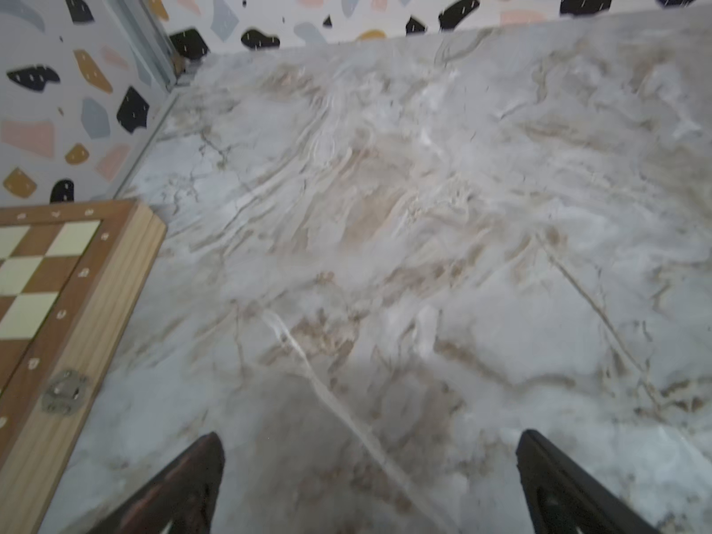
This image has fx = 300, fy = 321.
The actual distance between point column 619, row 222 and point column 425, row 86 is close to 21.0cm.
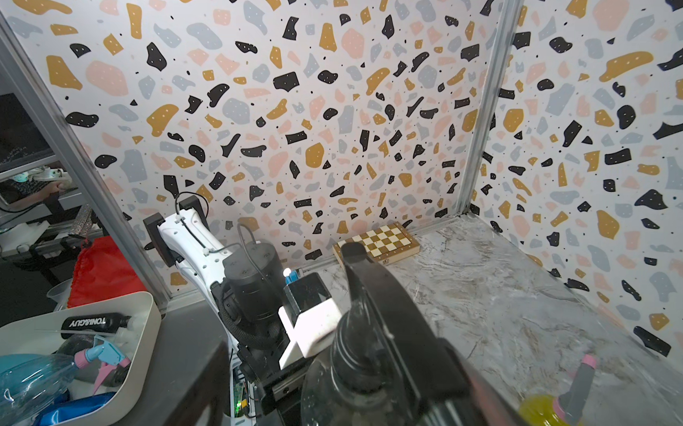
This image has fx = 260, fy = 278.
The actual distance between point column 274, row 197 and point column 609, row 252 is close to 81.0cm.
